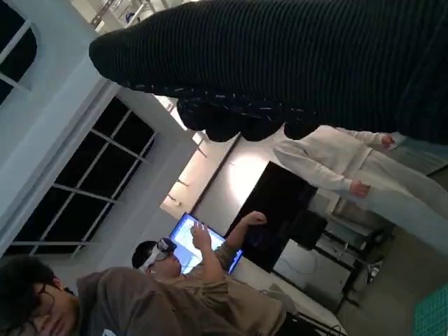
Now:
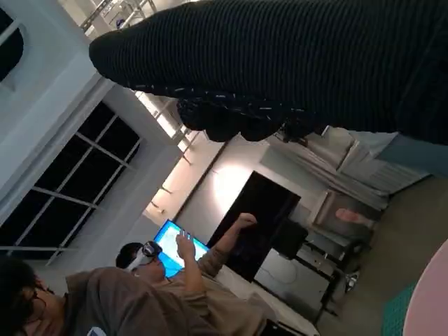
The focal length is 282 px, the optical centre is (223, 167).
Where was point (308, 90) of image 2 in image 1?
on the gripper
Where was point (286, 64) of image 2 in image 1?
on the gripper
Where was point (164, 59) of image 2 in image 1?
on the gripper
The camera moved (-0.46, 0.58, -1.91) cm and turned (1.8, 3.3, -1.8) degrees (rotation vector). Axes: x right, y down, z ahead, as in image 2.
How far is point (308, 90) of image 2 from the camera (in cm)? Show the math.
Match in image 1: it moves with the camera, so can't triangulate
Estimated depth ≈ 6.4 cm
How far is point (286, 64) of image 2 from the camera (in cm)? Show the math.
Match in image 1: it moves with the camera, so can't triangulate
Estimated depth ≈ 6.3 cm
